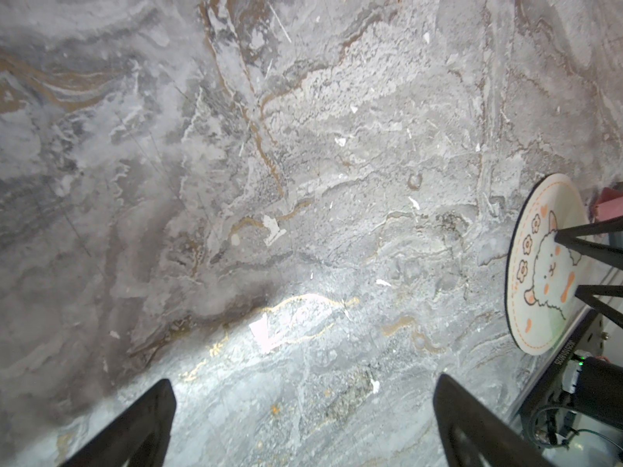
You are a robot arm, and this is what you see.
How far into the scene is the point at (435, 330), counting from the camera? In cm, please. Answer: Depth: 19.8 cm.
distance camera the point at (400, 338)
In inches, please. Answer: That's 7.1 in.
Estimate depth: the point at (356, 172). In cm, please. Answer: I'd say 15.1 cm.
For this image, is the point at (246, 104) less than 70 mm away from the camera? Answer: no
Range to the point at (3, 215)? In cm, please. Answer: Close to 8.3 cm.
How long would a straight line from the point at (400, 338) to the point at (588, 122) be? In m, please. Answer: roughly 0.334 m
